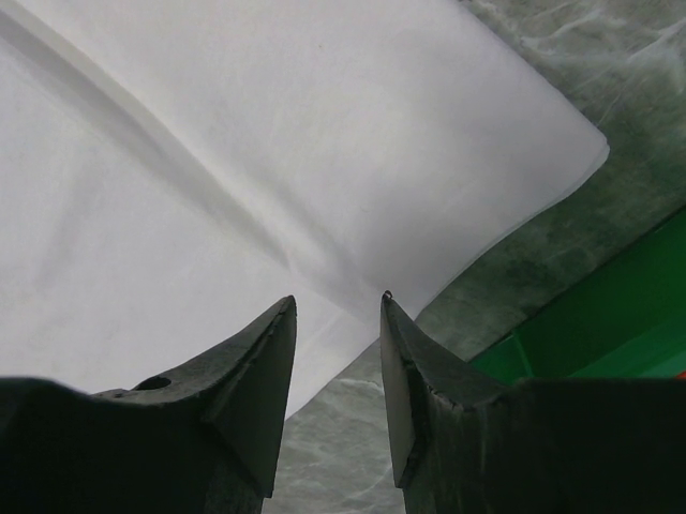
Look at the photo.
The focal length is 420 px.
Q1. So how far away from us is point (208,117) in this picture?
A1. 156 millimeters

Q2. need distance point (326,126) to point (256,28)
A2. 39 millimeters

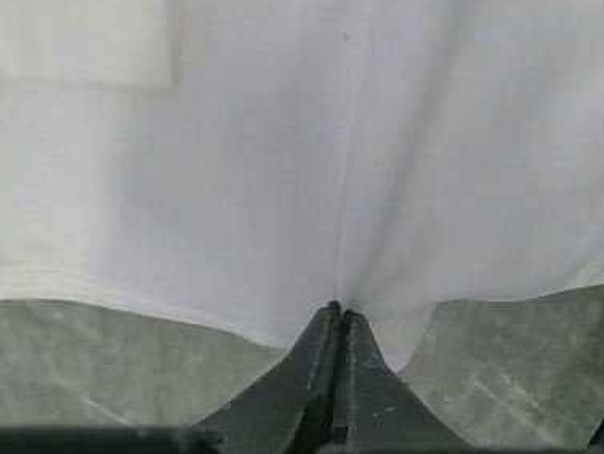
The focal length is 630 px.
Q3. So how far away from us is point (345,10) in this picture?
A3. 183 millimeters

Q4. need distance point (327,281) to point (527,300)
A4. 75 millimeters

